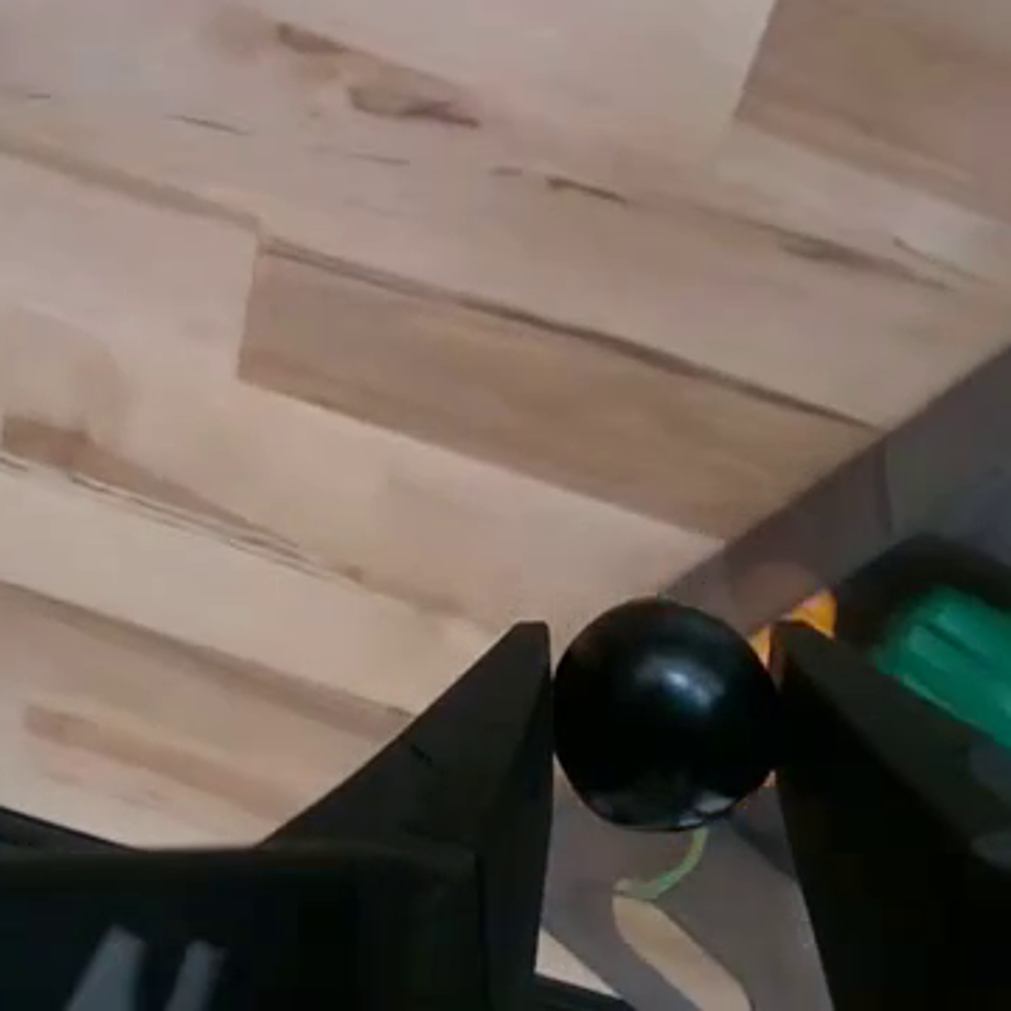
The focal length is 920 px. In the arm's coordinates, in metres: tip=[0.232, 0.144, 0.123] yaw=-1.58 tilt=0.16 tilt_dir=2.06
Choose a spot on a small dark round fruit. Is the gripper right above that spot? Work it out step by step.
Small dark round fruit: at (658, 714)
Spot straight below the gripper: (674, 661)
Offset right in the picture ~ -0.001 m
Offset up in the picture ~ 0.005 m (measured parallel to the ground, though from here the point appears below the landing spot)
Picture right, in the arm's axes = (cos(yaw), sin(yaw)) = (cos(-1.58), sin(-1.58)) = (-0.009, -1.000)
Picture up, in the arm's axes = (-sin(yaw), cos(yaw)) = (1.000, -0.009)
Move = offset right * picture right + offset up * picture up = -0.001 * (-0.009, -1.000) + 0.005 * (1.000, -0.009) = (0.005, 0.001) m
New position = tip + move = (0.232, 0.144) + (0.005, 0.001) = (0.237, 0.145) m
Length of the move = sqrt(0.005**2 + 0.001**2) = 0.005 m
Lined up (within 0.02 m)? 0.005 < 0.02, so yes
